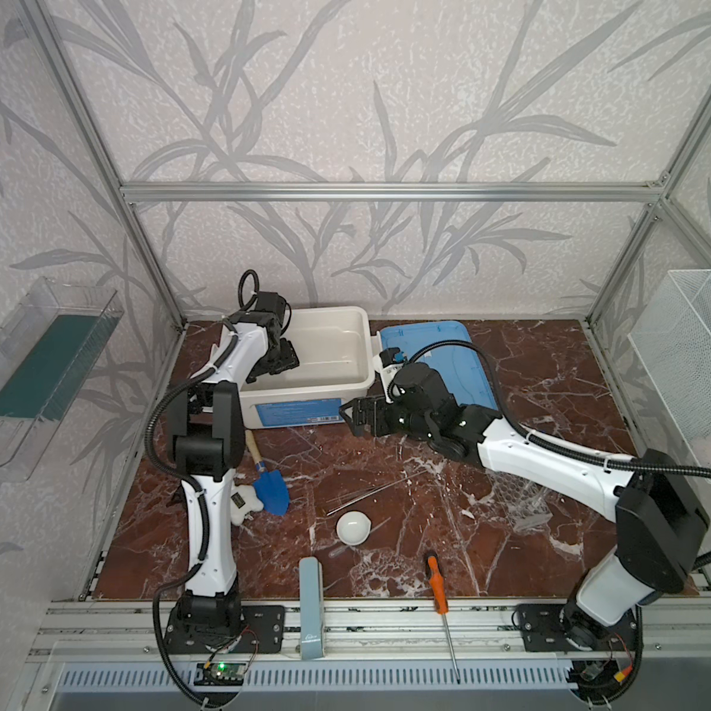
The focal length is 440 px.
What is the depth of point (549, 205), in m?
1.027
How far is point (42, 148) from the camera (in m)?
0.766
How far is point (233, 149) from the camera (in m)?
0.916
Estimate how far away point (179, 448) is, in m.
0.600
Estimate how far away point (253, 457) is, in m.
0.951
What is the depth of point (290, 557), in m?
0.833
